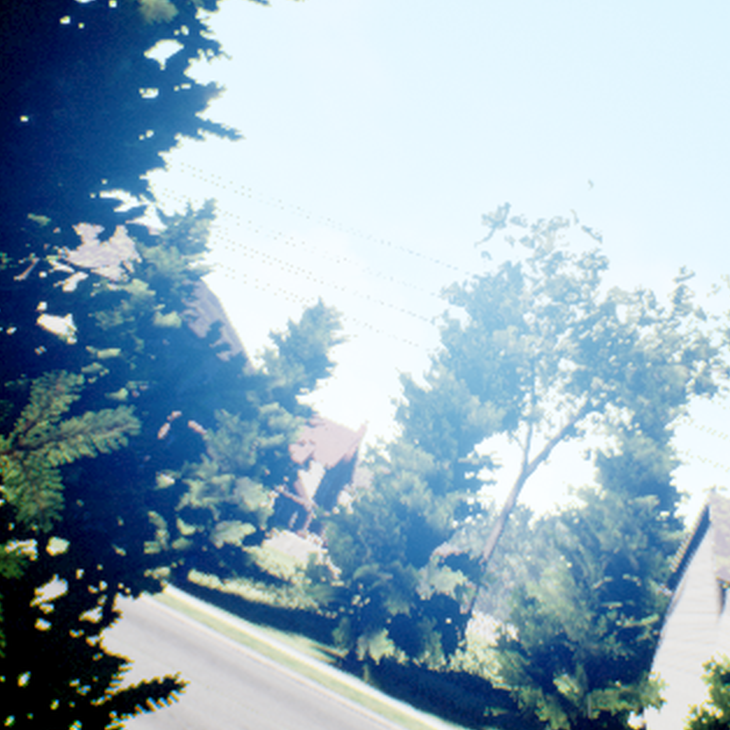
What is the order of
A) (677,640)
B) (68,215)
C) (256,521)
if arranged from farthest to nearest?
(677,640)
(256,521)
(68,215)

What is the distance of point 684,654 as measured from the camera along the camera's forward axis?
32713 mm

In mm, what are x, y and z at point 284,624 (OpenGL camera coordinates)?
(-2186, -7550, -24558)

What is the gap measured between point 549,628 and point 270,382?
18.8m

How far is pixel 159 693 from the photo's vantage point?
330 cm

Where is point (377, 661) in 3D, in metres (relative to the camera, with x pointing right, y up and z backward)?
(0.49, -6.95, -19.48)

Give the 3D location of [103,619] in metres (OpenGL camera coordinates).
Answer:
(-1.25, -1.20, -4.13)

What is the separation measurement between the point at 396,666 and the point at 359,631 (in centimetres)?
423

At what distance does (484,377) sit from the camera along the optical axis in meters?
22.0

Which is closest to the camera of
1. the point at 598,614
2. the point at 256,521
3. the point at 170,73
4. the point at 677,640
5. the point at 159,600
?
the point at 170,73

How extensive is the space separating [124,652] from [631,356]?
3107 cm

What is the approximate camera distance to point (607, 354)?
37.3 metres

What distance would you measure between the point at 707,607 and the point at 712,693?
13.3m

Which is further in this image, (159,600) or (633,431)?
(633,431)

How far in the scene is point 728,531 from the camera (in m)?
32.3

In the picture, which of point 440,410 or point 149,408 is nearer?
point 149,408

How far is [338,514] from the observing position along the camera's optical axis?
22.4 metres

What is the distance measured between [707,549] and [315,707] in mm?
25602

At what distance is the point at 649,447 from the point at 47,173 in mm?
19977

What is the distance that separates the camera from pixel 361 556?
21058 mm

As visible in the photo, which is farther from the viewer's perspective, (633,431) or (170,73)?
(633,431)

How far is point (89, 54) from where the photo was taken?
8.95ft

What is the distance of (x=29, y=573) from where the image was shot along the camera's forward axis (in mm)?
3995
